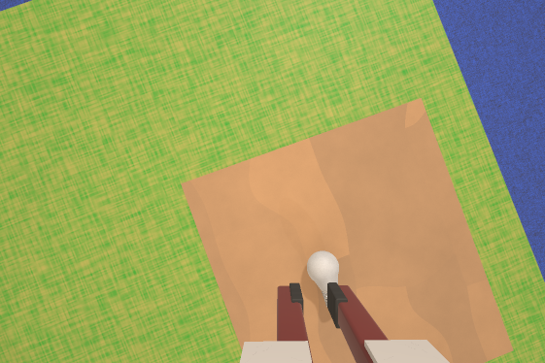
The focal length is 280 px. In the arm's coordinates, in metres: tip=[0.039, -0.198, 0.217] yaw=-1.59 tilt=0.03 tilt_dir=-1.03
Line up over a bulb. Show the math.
Bulb: at (323, 270)
Spot straight below the gripper: (295, 252)
Offset right in the picture ≈ 0.022 m
Offset up in the picture ≈ -0.010 m
Picture right, in the arm's axes = (cos(yaw), sin(yaw)) = (cos(-1.59), sin(-1.59)) = (-0.019, -1.000)
Picture up, in the arm's axes = (-sin(yaw), cos(yaw)) = (1.000, -0.019)
Move = offset right × picture right + offset up × picture up = 0.022 × (-0.019, -1.000) + (-0.010) × (1.000, -0.019) = (-0.010, -0.022) m
Target = tip + move = (0.039, -0.198) + (-0.010, -0.022) = (0.029, -0.220) m
Length of the move = √((-0.010)² + (-0.022)²) = 0.024 m
Lined up before the move (within 0.02 m)? 0.024 ≥ 0.02, so no
